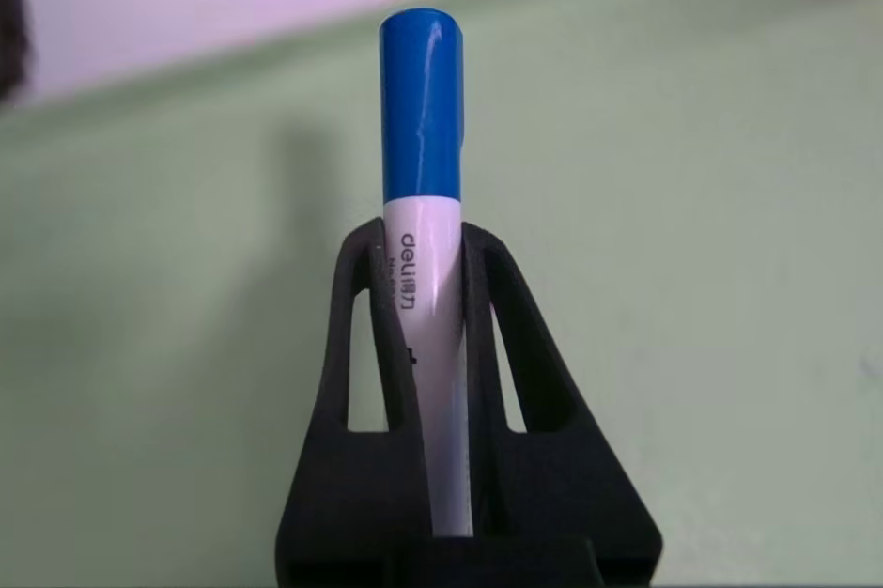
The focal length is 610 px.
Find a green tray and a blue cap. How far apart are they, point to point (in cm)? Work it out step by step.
Green tray: at (713, 300), depth ~ 17.2 cm
Blue cap: at (423, 114), depth ~ 11.8 cm
Difference across the image ~ 9.6 cm
Depth difference = 17.2 - 11.8 = 5.4 cm
Total distance = sqrt(difference across the image**2 + depth difference**2) = sqrt(9.6**2 + 5.4**2) = 11.0 cm
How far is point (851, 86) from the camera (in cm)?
19.8
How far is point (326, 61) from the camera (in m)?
0.192
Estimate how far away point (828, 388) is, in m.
0.164
